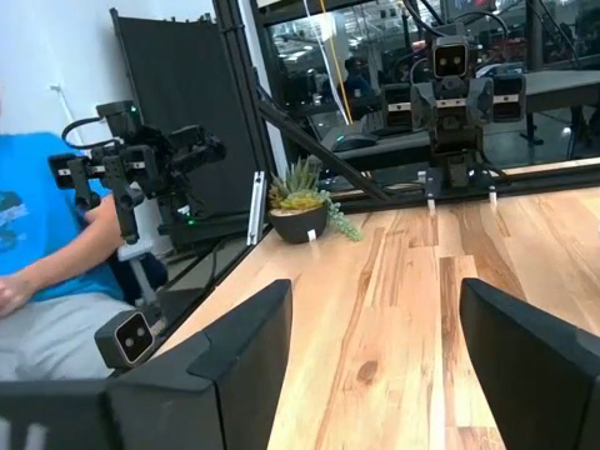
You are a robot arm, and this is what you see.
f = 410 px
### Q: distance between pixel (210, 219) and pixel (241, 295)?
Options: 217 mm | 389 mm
389 mm

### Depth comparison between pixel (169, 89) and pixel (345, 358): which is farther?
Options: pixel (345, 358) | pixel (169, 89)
pixel (169, 89)

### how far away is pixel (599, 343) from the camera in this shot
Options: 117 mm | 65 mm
65 mm

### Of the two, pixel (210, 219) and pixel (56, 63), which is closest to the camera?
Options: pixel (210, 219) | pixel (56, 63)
pixel (210, 219)

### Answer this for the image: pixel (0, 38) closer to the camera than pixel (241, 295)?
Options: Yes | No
No

